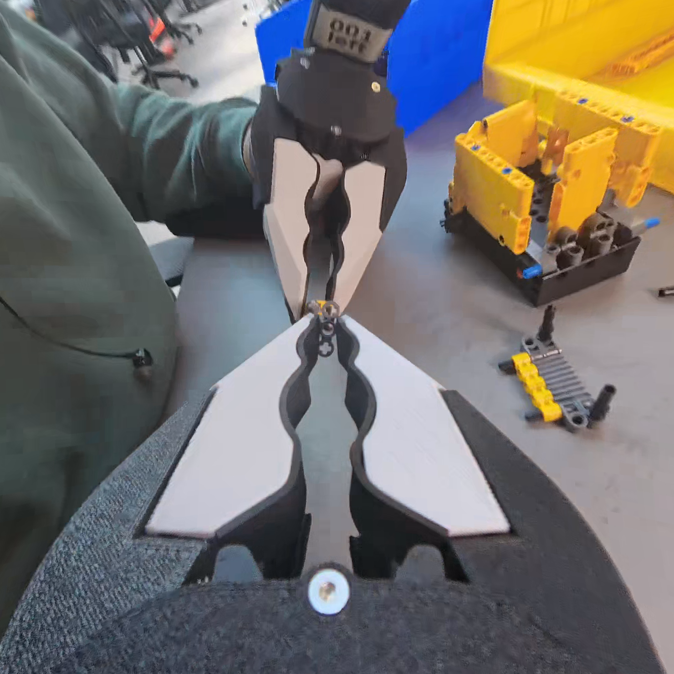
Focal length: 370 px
Operator: depth of pixel column 249, row 57 relative to pixel column 599, row 352, how much more
Answer in cm.
Robot: about 311.9 cm
Operator: what depth is pixel column 26, row 215 at
Answer in cm.
Robot: about 21.3 cm
Operator: What's the distance to pixel column 211, row 194 from the camera position? Answer in cm.
Robot: about 35.5 cm
Operator: Check if pixel column 176, row 5 is closer to camera than pixel column 126, row 65.
Robot: no
Operator: How far away does pixel column 304, row 516 sit from the point where this was shot? Answer in cm.
Robot: about 18.4 cm
